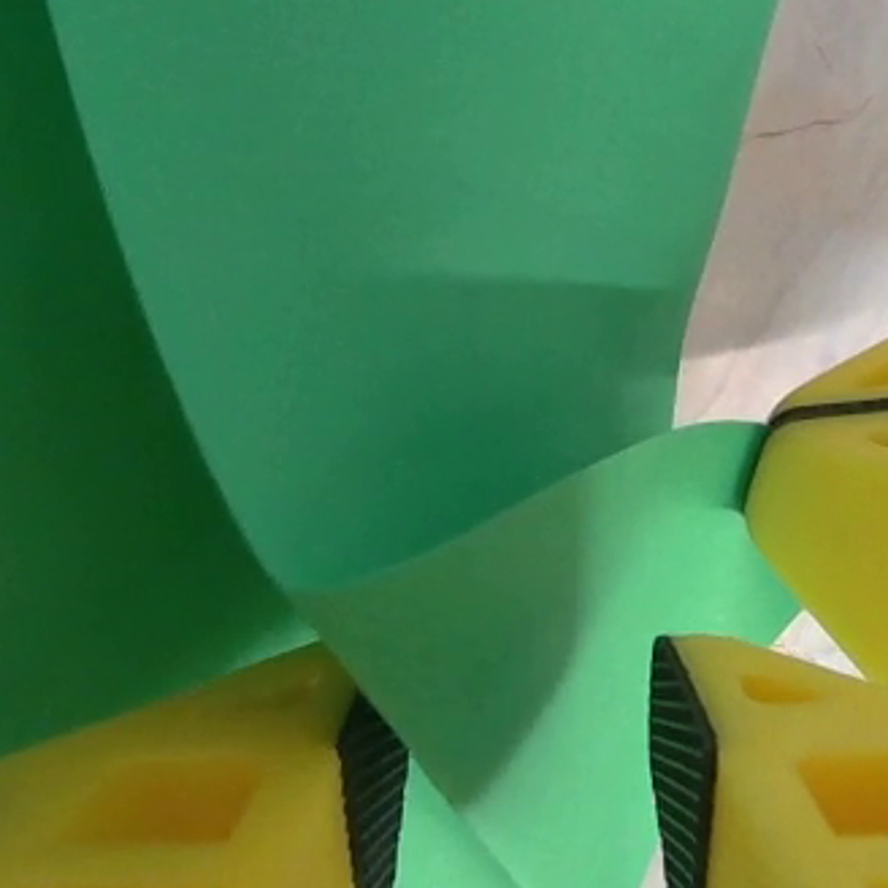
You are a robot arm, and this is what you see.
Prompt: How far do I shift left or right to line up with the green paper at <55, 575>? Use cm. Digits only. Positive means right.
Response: -3.5

